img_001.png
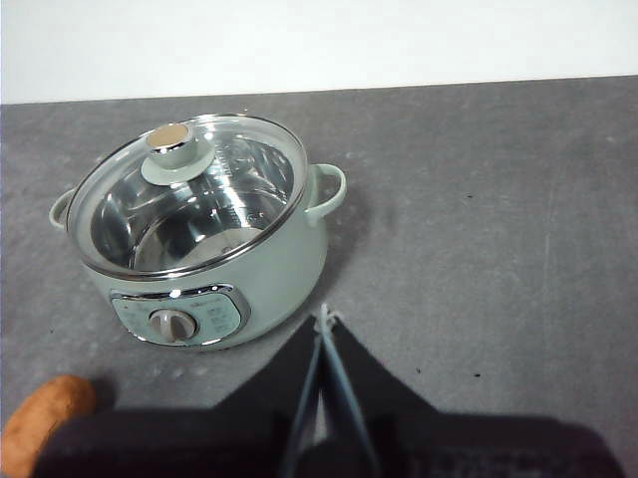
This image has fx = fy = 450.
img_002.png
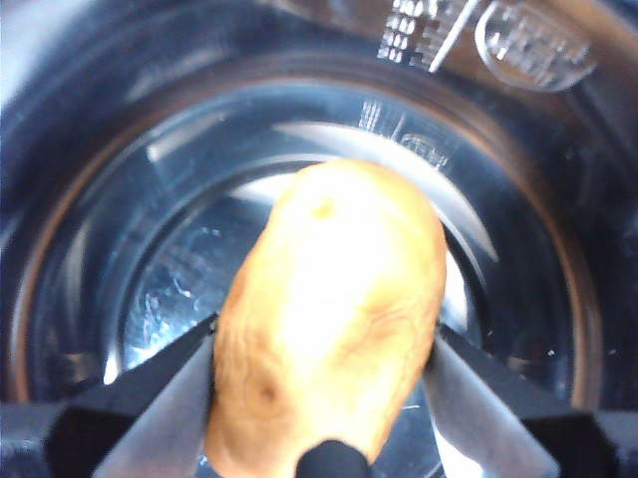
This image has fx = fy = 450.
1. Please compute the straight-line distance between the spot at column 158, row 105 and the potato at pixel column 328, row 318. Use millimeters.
85
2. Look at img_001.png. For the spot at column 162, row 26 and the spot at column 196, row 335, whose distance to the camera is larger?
spot at column 162, row 26
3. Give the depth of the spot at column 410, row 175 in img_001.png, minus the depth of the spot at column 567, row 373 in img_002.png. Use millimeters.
471
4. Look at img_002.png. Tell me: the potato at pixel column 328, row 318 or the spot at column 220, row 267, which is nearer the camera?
potato at pixel column 328, row 318
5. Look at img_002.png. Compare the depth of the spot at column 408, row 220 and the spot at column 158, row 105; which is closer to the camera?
spot at column 408, row 220
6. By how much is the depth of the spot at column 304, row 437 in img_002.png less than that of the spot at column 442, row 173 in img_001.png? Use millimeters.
509
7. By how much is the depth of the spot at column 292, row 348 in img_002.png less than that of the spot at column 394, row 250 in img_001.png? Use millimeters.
426
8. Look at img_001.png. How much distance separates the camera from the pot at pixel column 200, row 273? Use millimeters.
365
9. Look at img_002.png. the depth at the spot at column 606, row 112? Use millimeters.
99
